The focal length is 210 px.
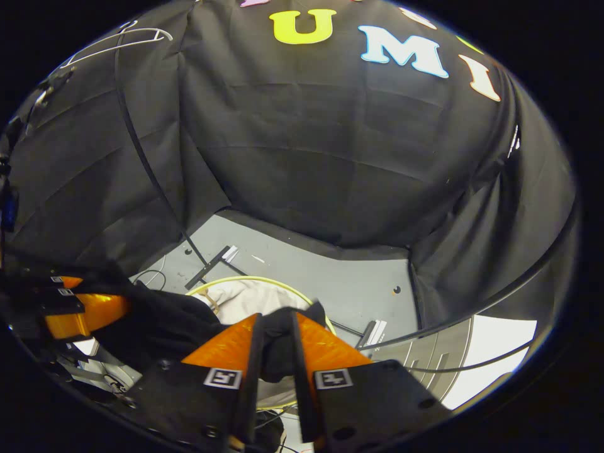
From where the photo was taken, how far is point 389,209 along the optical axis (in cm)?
85.1

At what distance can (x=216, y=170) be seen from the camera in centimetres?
93.8

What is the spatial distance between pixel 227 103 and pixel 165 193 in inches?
21.94

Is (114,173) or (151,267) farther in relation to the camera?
(151,267)

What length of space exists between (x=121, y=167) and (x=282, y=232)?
938 mm

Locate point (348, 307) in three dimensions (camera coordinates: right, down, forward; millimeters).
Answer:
(246, 460, 924)

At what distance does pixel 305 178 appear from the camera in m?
0.864

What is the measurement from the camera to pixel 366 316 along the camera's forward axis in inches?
35.15

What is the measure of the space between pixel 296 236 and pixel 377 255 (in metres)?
0.500

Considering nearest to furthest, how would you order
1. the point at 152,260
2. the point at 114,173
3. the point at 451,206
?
the point at 114,173, the point at 451,206, the point at 152,260

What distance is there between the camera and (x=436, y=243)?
0.892 meters

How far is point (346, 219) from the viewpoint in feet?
3.154

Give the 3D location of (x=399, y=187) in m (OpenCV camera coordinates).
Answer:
(0.411, -0.182, 0.760)

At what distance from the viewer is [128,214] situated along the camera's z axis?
68.3 centimetres

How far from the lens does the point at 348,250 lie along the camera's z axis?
1.129 m

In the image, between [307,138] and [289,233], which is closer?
[307,138]

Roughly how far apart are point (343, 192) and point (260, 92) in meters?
0.603

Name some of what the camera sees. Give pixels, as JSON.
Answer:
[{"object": "garment", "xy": [163, 321]}, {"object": "hamper", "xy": [252, 280]}, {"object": "bare white hanger", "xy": [120, 43]}]
